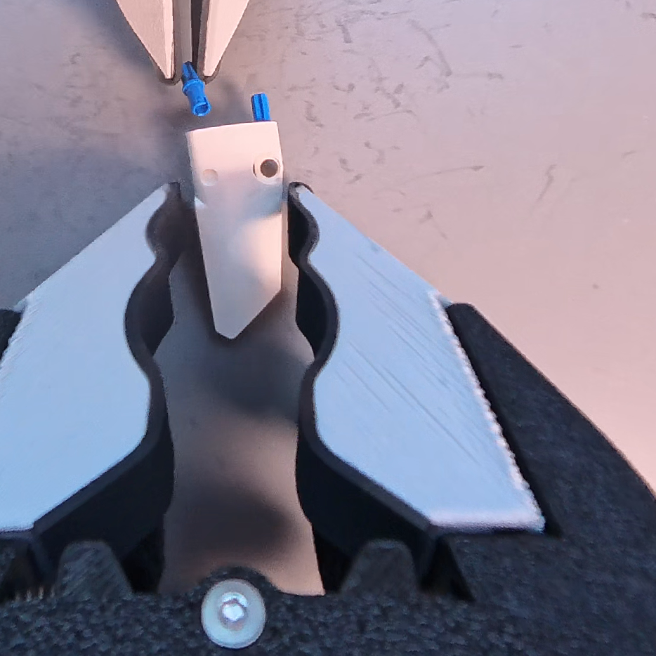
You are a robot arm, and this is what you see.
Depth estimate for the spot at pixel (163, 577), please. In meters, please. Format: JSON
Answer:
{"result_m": 0.146}
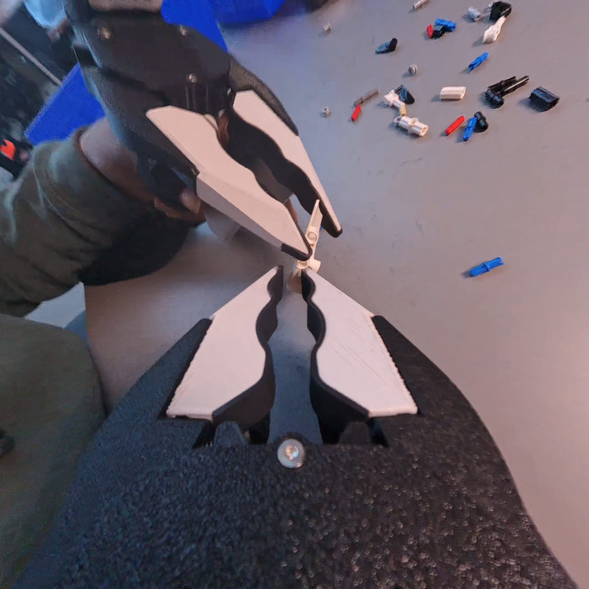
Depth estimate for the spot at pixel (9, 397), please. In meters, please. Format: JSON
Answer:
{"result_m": 0.177}
